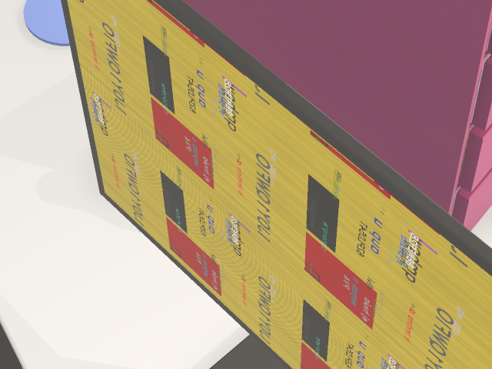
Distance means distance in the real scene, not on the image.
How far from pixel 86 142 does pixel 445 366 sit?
532mm

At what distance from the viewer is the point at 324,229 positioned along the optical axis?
74.3 cm

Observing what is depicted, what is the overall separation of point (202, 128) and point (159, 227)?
0.195m

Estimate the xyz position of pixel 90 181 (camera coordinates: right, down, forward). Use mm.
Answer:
(-141, -3, 1145)

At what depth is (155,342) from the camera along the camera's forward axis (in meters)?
1.051

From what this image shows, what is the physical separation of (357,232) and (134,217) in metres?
0.328

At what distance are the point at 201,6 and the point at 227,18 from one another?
29 millimetres

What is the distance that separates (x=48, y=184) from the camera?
1.143 m

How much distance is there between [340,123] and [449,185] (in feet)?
0.354

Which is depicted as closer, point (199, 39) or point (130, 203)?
point (199, 39)

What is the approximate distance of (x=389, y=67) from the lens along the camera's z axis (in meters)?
0.959

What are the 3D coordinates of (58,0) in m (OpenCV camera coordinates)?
(-0.187, -0.184, 1.265)

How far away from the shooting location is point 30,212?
112.6 centimetres

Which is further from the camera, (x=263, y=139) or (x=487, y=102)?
(x=487, y=102)

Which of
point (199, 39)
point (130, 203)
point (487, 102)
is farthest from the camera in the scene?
point (130, 203)

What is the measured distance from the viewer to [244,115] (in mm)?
733

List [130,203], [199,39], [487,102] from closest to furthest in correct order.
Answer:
[199,39]
[487,102]
[130,203]

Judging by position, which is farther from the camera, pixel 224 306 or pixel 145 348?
pixel 145 348

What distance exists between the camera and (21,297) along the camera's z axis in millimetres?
1078

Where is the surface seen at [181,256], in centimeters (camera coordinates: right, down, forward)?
(-4.9, 5.5, 97.2)

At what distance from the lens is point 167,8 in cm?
72.7

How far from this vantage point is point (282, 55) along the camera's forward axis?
1.045 meters

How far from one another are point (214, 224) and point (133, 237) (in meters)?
0.246
